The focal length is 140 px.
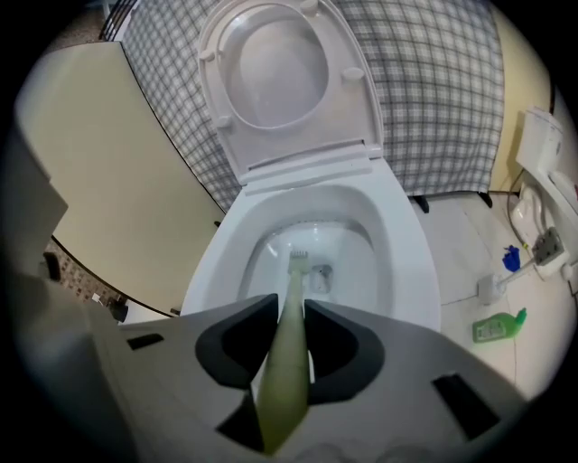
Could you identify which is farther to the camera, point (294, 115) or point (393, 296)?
point (294, 115)

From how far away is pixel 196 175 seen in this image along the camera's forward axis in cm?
86.0

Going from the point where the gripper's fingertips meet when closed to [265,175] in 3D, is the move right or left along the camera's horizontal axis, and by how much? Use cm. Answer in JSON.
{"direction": "left", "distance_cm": 5.4}

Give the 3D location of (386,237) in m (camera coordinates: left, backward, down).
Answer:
(-0.116, -0.143, 0.009)

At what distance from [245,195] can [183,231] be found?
0.73m

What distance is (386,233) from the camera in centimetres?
14.6

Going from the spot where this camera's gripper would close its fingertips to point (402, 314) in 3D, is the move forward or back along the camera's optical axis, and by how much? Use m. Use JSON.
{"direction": "back", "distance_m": 0.020}

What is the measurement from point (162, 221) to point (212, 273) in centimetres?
78.3

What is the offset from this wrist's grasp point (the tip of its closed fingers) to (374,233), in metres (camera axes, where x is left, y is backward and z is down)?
(-0.139, -0.086, -0.047)

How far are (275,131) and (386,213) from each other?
26.8cm

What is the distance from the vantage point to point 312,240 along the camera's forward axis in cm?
37.8

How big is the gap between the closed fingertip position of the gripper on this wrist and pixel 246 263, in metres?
0.19

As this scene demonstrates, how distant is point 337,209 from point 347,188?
63 millimetres

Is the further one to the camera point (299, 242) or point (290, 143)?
point (299, 242)

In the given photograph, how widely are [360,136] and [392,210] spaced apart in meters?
0.19

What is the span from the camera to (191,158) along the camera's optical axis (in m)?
0.74

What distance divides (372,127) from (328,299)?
0.44m

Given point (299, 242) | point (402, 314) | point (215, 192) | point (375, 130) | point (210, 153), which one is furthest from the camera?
point (215, 192)

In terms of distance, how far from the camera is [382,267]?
0.473ft

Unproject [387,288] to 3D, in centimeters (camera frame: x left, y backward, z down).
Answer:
(-10.0, -11.5, 5.9)

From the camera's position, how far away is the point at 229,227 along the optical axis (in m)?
0.27

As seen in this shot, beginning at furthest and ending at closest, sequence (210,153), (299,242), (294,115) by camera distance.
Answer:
(210,153)
(299,242)
(294,115)

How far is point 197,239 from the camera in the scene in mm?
857

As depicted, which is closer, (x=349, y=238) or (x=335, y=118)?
(x=335, y=118)

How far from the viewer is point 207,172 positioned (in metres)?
0.80

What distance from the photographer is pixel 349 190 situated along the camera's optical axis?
235 millimetres

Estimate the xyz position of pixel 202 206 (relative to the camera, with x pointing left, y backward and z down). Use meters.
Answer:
(0.654, -0.919, -0.175)
